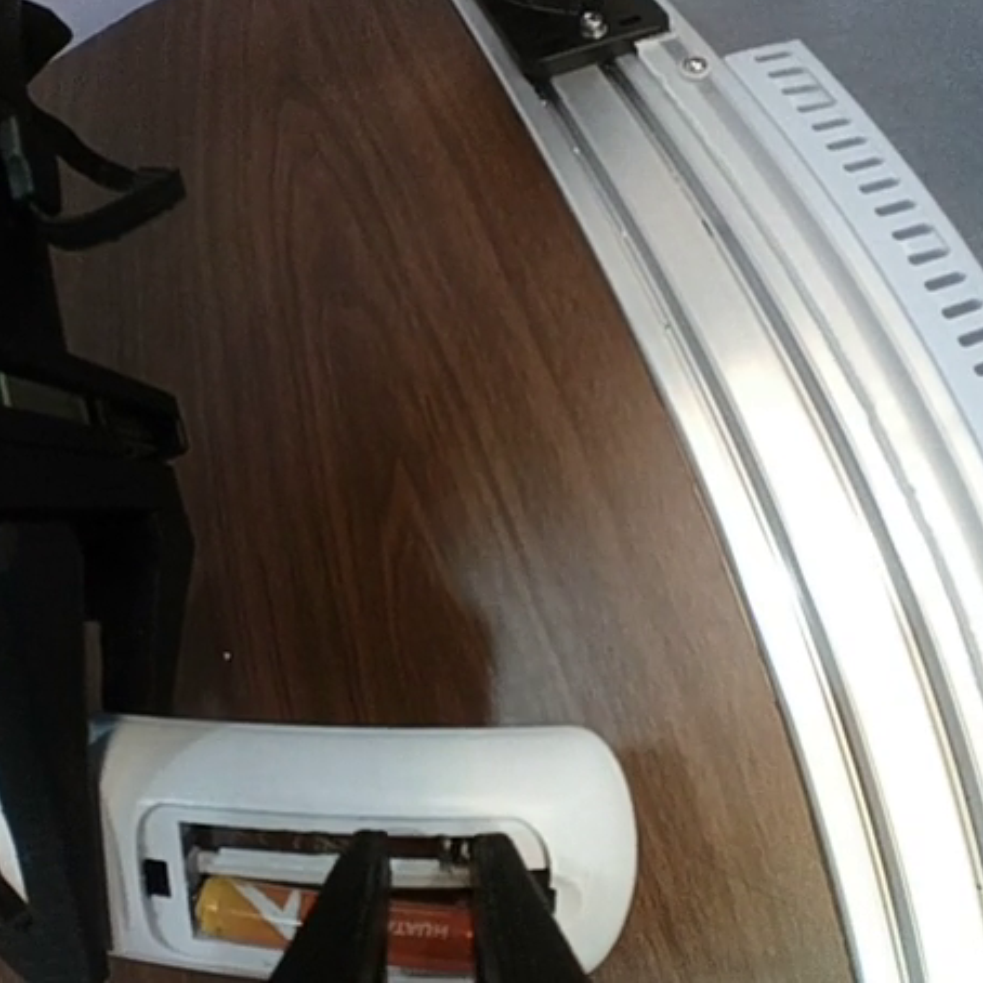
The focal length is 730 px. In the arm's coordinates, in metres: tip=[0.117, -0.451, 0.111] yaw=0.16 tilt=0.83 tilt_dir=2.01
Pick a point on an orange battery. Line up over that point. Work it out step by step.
Orange battery: at (239, 912)
Where the gripper would land: (436, 861)
Offset right in the image ≈ -0.029 m
Offset up in the image ≈ -0.011 m
Image right, in the arm's axes = (cos(yaw), sin(yaw)) = (cos(0.16), sin(0.16)) = (0.987, 0.159)
Image up, in the arm's axes = (-sin(yaw), cos(yaw)) = (-0.159, 0.987)
Move = offset right × image right + offset up × image up = -0.029 × (0.987, 0.159) + (-0.011) × (-0.159, 0.987) = (-0.027, -0.015) m
Goal = tip + move = (0.117, -0.451) + (-0.027, -0.015) = (0.090, -0.466) m
Length of the move = √((-0.027)² + (-0.015)²) = 0.031 m
Lined up before the move (within 0.02 m)? 0.031 ≥ 0.02, so no
